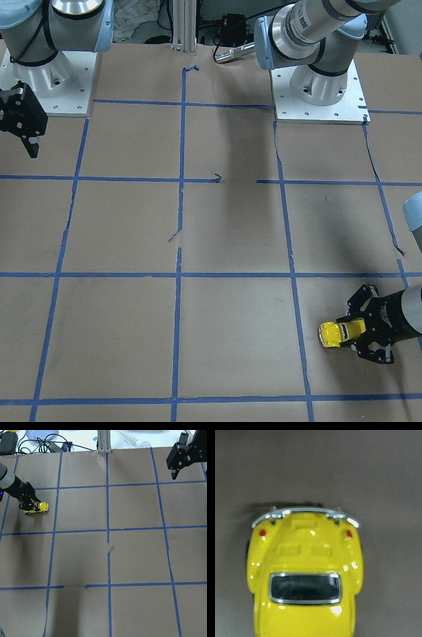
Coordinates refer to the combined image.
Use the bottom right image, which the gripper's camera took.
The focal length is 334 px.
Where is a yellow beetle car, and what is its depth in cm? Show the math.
Position in the image: (302, 620)
Edge pixels: (253, 609), (355, 609)
Span in pixels = 355 - 253 = 102 px
Real span: about 4.0 cm
Distance from the camera = focal length * real span / span in pixels = 334 * 4.0 / 102 = 13.1 cm
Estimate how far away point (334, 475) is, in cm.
13.1
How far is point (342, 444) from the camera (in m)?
0.12
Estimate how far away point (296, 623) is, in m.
0.13
